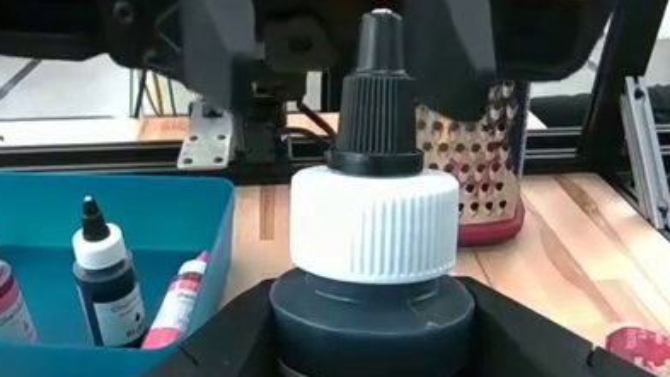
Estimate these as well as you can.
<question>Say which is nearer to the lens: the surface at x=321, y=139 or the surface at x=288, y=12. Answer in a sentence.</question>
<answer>Of the surface at x=321, y=139 and the surface at x=288, y=12, the one in front from the camera's view is the surface at x=288, y=12.</answer>
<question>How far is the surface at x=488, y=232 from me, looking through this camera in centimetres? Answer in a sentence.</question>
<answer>From where the picture was taken, the surface at x=488, y=232 is about 46.5 centimetres away.</answer>
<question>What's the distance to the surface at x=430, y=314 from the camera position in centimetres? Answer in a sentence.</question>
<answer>The range from the camera to the surface at x=430, y=314 is 8.3 centimetres.</answer>
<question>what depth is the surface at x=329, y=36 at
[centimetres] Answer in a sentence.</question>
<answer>The camera is separated from the surface at x=329, y=36 by 17.0 centimetres.</answer>
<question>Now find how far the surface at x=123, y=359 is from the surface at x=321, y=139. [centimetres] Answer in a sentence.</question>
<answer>The direct distance between the surface at x=321, y=139 and the surface at x=123, y=359 works out to 36.4 centimetres.</answer>
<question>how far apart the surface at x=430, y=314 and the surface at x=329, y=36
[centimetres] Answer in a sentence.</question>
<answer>From the surface at x=430, y=314 to the surface at x=329, y=36 it is 11.0 centimetres.</answer>
